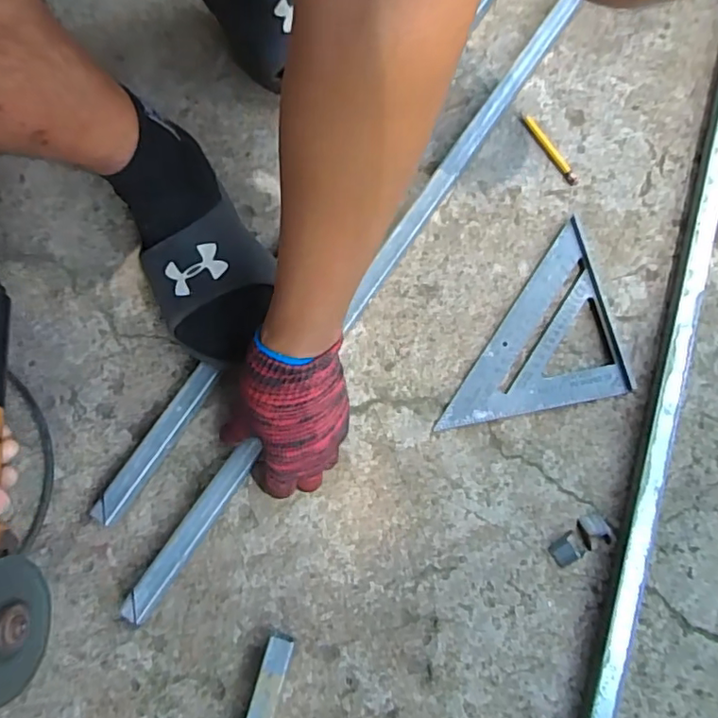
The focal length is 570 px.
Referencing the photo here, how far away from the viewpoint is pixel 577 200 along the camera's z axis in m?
0.570

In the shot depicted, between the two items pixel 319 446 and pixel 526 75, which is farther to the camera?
pixel 526 75

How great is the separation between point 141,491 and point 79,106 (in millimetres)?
314

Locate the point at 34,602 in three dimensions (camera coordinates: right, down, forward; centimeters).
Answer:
(-21.6, 16.2, 37.8)

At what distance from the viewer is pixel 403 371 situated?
529 millimetres

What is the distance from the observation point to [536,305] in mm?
537

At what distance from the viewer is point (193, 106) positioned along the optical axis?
620mm

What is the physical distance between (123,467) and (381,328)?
0.871 ft

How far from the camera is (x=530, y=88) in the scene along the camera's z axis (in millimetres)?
611

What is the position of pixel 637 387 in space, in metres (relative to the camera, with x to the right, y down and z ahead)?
(0.249, 0.026, 0.506)

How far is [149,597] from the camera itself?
0.460m

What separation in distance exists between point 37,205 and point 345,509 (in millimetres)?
447

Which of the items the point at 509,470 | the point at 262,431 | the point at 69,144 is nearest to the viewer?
the point at 69,144

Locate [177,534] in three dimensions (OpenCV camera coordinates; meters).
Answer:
(-0.151, 0.146, 0.472)

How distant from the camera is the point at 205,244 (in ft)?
1.573

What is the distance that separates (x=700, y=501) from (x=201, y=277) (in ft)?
1.530

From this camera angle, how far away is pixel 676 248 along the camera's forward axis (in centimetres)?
55.2

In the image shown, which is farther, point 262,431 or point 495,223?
point 495,223

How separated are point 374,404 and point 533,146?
0.319 m

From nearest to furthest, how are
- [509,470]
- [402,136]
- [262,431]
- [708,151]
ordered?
[402,136]
[262,431]
[509,470]
[708,151]

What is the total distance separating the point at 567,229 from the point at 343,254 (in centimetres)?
30.4

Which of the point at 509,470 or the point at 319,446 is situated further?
the point at 509,470

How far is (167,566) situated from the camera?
46.5cm
